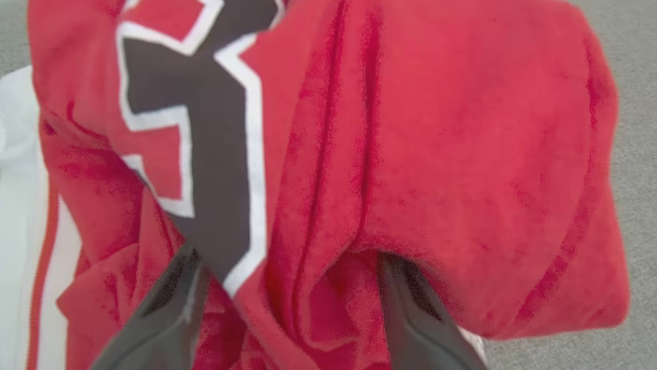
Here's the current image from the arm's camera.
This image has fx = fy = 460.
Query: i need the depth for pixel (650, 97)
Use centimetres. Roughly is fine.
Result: Approximately 25 cm.
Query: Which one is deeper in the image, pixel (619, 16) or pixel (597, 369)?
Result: Pixel (619, 16).
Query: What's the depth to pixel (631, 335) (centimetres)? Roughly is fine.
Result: Approximately 17 cm.
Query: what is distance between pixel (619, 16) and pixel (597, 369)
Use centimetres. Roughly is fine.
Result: Approximately 23 cm.
